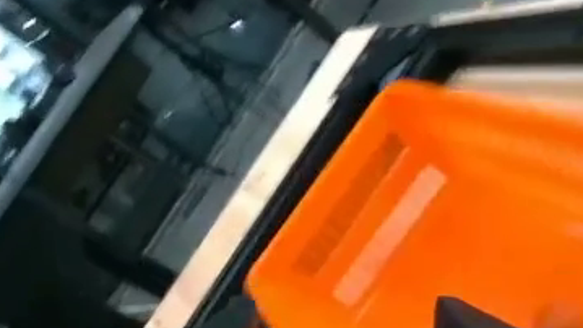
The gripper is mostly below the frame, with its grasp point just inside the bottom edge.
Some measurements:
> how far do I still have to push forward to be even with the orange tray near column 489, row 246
Roughly 10.8 centimeters
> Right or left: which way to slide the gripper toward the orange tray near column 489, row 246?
Right
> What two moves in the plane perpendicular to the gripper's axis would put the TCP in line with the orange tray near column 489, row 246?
6.7 centimeters right, 2.8 centimeters down
